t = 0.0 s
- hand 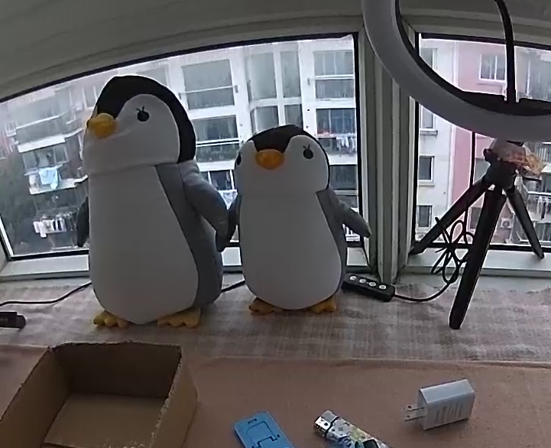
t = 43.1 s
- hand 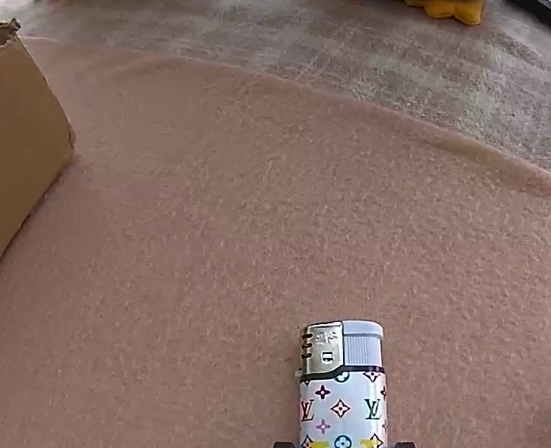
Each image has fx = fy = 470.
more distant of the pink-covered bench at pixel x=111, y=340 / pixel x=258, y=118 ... pixel x=258, y=118
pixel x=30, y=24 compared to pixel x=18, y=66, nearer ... pixel x=18, y=66
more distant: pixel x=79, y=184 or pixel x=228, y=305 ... pixel x=79, y=184
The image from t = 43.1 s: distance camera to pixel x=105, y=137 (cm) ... 19.4
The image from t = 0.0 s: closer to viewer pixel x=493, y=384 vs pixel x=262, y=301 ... pixel x=493, y=384
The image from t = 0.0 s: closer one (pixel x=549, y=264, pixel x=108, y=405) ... pixel x=108, y=405
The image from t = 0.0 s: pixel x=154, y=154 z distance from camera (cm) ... 51.6
